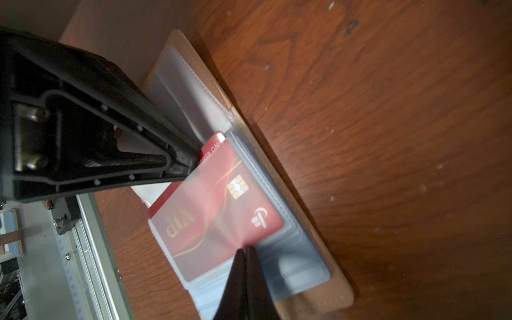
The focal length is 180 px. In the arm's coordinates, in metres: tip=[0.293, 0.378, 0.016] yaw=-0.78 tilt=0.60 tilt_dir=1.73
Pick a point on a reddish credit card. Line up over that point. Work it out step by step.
Reddish credit card: pixel (217, 215)
Going straight down, the gripper lands at: (256, 253)
Gap right in the image ≈ -0.023 m
Gap up in the image ≈ 0.018 m
Image right, in the arm's axes = (cos(yaw), sin(yaw)) = (cos(-0.78), sin(-0.78)) = (0.711, -0.703)
Image up, in the arm's axes = (-sin(yaw), cos(yaw)) = (0.703, 0.711)
Move = gap right · image right + gap up · image up = -0.023 · (0.711, -0.703) + 0.018 · (0.703, 0.711) = (-0.004, 0.029) m
Target = tip + move = (0.293, 0.378) + (-0.004, 0.029) = (0.289, 0.407) m
Length of the move = √((-0.004)² + 0.029²) = 0.029 m
Already lined up (within 0.02 m)? 0.029 ≥ 0.02, so no
